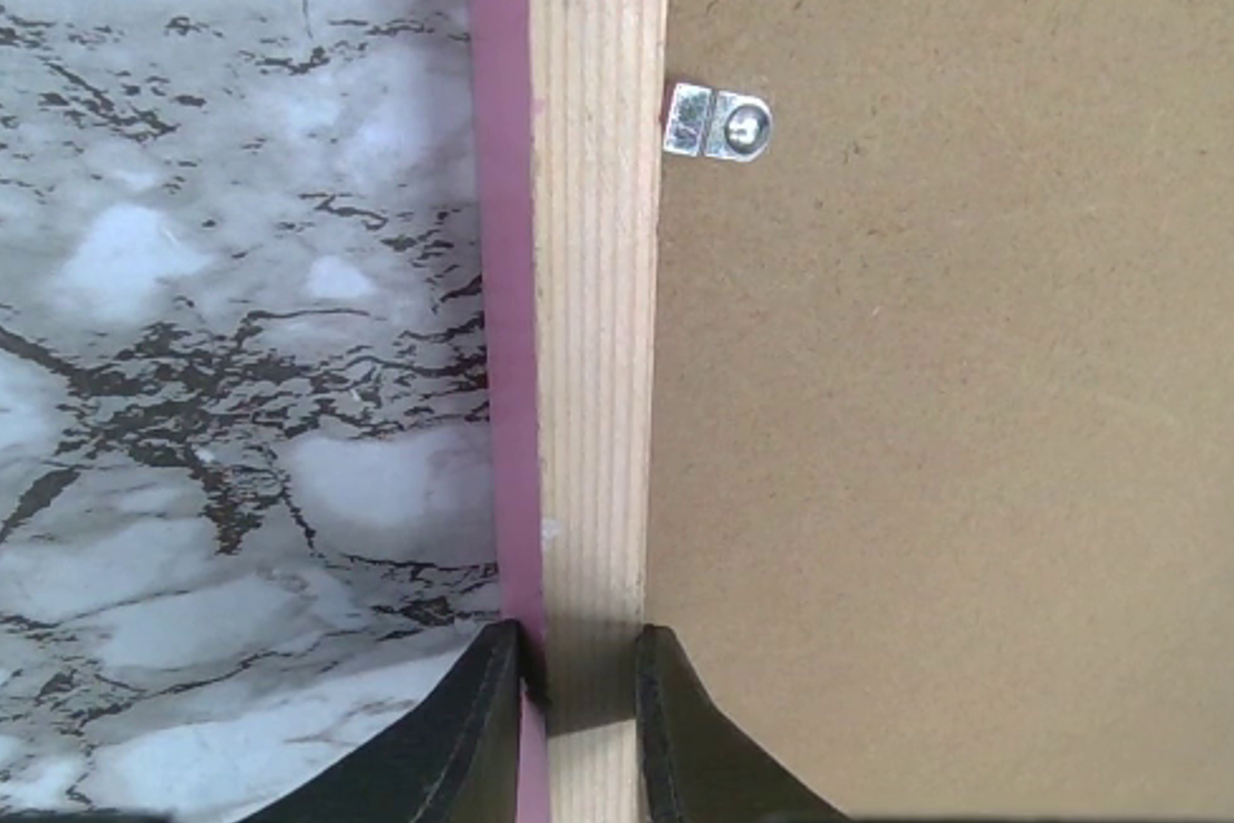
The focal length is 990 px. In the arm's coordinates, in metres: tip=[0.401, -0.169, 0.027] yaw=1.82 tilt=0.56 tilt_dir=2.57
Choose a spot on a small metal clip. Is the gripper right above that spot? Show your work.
Small metal clip: at (720, 124)
Spot straight below the gripper: (579, 647)
Error right in the image: about 0.023 m
Error up in the image: about 0.073 m
Image right, in the arm's axes = (cos(yaw), sin(yaw)) = (cos(1.82), sin(1.82)) = (-0.247, 0.969)
Image up, in the arm's axes = (-sin(yaw), cos(yaw)) = (-0.969, -0.247)
Move = error right * image right + error up * image up = 0.023 * (-0.247, 0.969) + 0.073 * (-0.969, -0.247) = (-0.076, 0.004) m
New position = tip + move = (0.401, -0.169) + (-0.076, 0.004) = (0.325, -0.165) m
Length of the move = sqrt((-0.076)^2 + 0.004^2) = 0.076 m
Lined up (within 0.02 m)? 0.076 >= 0.02, so no
